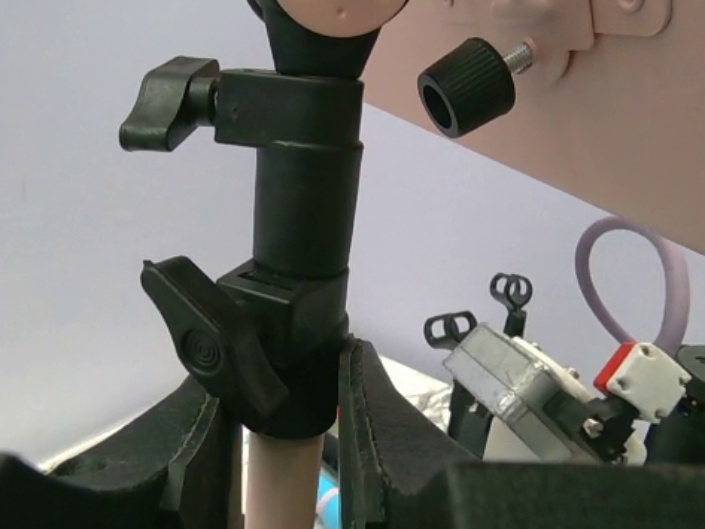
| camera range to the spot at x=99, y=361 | 685 mm |
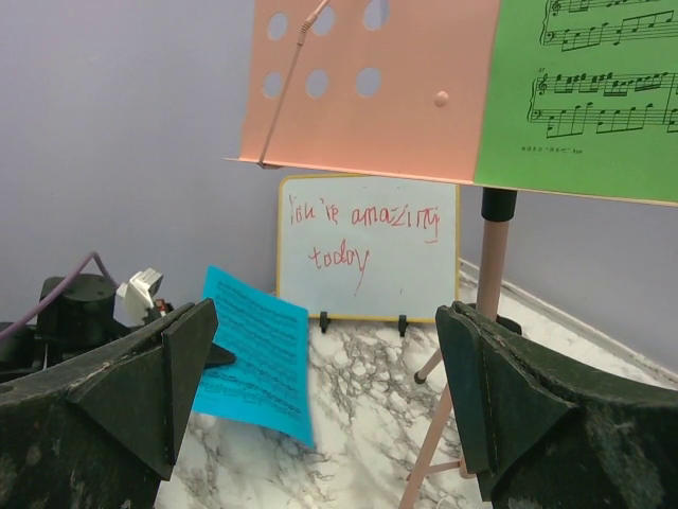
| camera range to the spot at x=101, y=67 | 620 mm |
